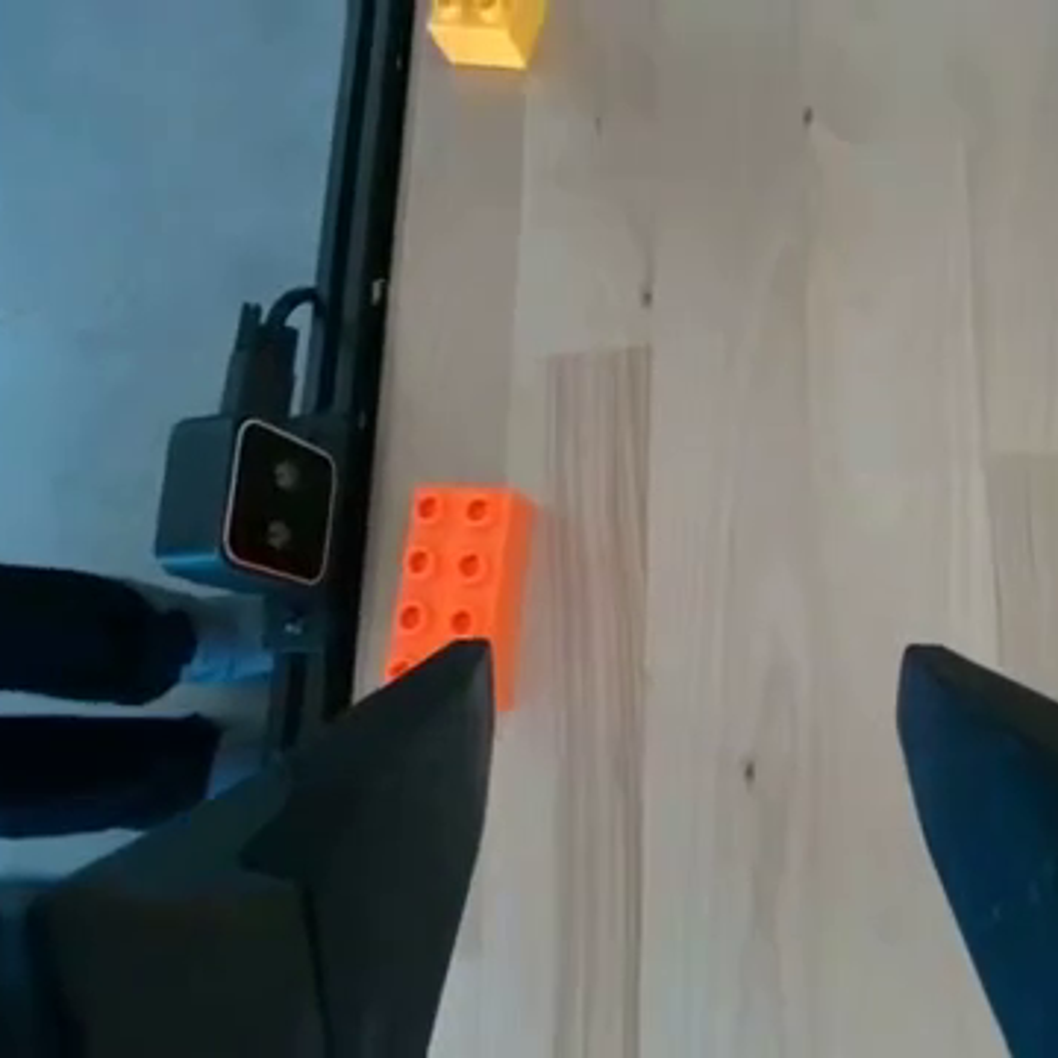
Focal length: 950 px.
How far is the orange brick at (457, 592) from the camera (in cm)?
27.8
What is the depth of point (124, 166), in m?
1.423
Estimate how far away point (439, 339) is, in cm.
32.1
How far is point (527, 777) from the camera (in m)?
0.276
